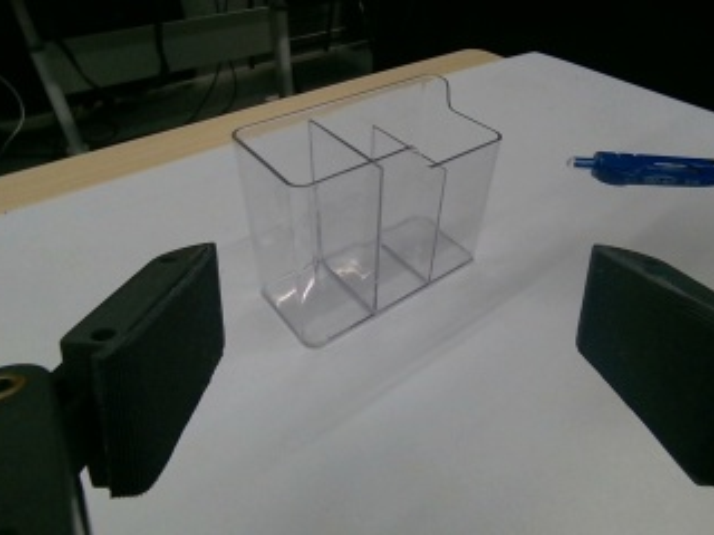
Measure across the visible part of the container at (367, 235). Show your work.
True span: about 11.5 cm
Opposite edges: (348, 98), (405, 297)
Span in pixels = sqrt((405 - 348)^2 + (297 - 98)^2) = 207 px
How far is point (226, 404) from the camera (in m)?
0.231
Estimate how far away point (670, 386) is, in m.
0.081
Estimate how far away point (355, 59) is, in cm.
232.0
